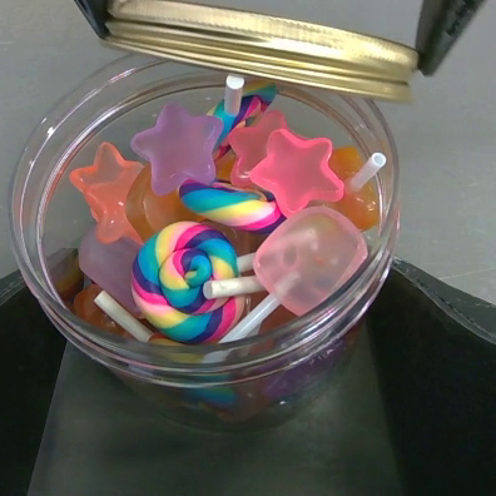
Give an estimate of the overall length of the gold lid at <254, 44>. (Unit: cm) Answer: ~7.3 centimeters.
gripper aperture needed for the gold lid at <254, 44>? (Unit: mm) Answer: ~12 millimeters.
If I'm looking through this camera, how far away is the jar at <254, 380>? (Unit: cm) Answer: ~9.3 centimeters.
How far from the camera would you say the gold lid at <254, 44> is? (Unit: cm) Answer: ~10.1 centimeters.
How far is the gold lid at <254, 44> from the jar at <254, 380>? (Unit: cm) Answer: ~6.7 centimeters.
